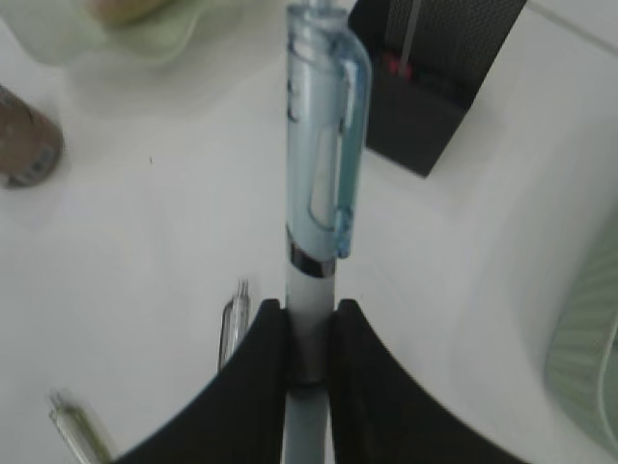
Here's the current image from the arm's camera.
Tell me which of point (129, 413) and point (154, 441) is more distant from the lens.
Point (129, 413)
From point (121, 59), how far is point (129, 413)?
Around 248 mm
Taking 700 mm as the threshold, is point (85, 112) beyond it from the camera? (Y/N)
N
